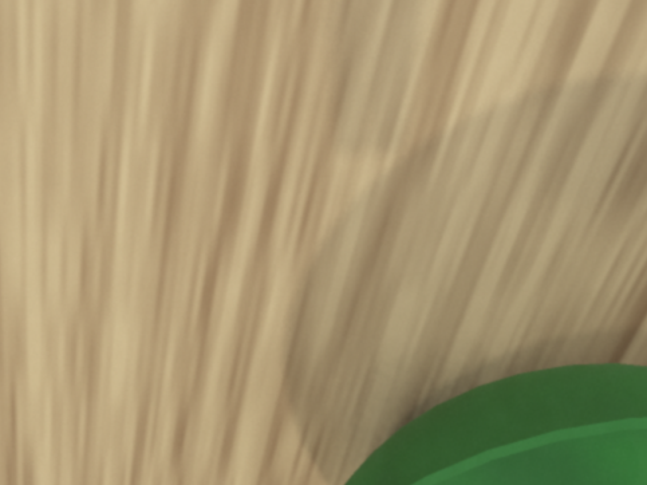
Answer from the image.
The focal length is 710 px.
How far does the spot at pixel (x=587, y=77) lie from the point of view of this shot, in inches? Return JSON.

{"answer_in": 6}

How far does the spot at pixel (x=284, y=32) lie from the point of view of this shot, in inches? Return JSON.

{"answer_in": 6}

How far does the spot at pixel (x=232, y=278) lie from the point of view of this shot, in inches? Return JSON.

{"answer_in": 7}

